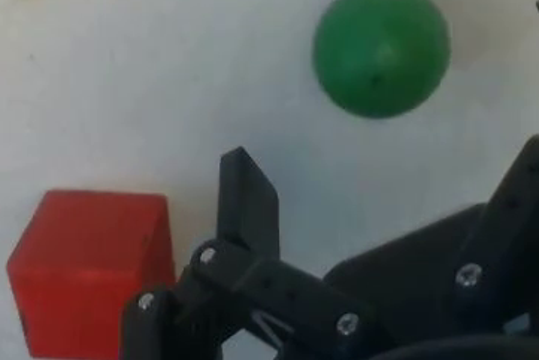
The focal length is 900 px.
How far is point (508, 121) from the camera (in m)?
0.330
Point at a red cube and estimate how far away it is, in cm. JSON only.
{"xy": [94, 248], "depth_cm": 34.0}
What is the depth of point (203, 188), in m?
0.364
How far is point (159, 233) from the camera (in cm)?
36.0
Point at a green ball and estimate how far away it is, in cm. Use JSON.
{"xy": [382, 41], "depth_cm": 27.4}
